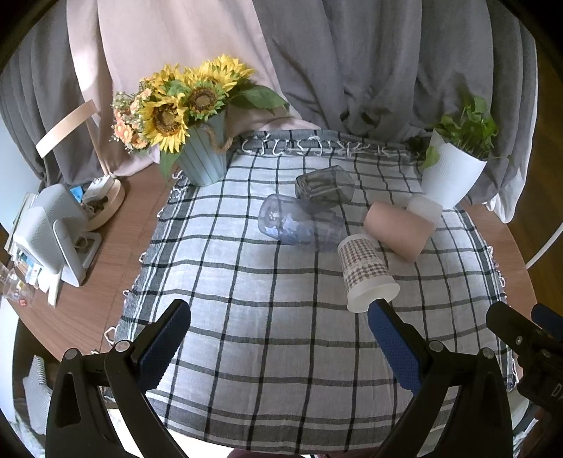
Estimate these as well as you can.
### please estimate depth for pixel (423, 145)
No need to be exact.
44 cm

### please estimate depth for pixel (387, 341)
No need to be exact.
8 cm

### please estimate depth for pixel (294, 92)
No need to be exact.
46 cm

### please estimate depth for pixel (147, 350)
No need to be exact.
6 cm

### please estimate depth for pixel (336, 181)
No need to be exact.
37 cm

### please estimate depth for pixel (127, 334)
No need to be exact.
26 cm

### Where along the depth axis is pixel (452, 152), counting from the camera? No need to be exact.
29 cm

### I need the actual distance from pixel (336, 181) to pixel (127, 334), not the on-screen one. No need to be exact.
44 cm

